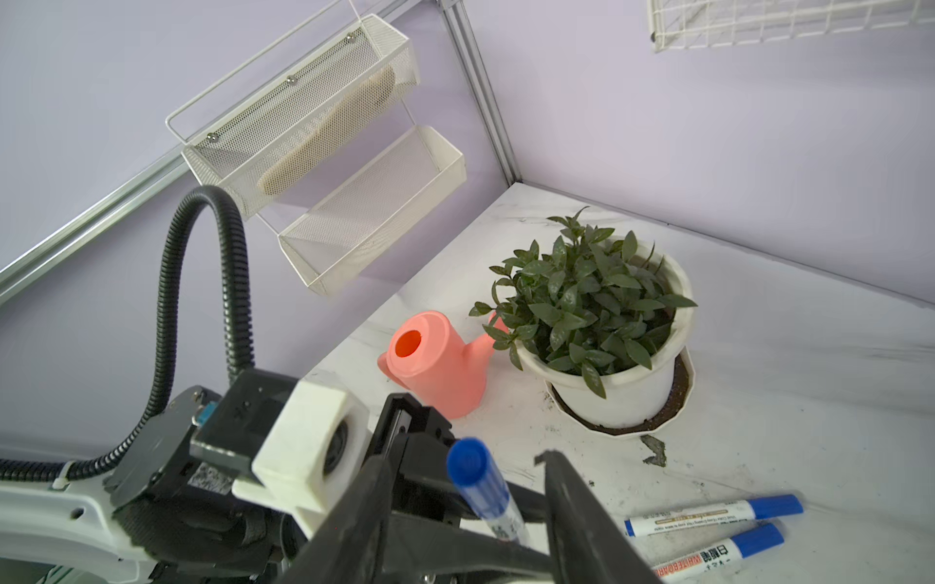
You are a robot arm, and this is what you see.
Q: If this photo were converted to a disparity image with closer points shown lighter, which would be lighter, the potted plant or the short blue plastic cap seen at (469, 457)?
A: the short blue plastic cap
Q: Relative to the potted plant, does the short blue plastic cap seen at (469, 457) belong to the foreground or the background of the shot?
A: the foreground
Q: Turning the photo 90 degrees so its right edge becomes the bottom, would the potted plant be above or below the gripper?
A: below
